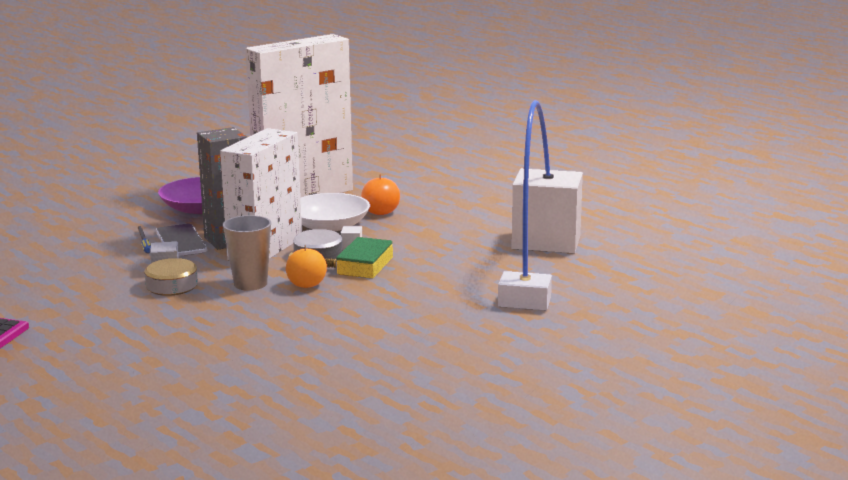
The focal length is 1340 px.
Depth to the phone at [183, 238], please. I need it in m.
=> ~2.40 meters
Depth of the cup at [248, 250] from the viewer? I need it in m.
=> ~2.16 meters
camera to the block at [350, 235] distance pls
I need it in m.
=> ~2.35 meters
What's the camera's distance to the sponge at [364, 257]? I need it in m.
=> ~2.24 meters
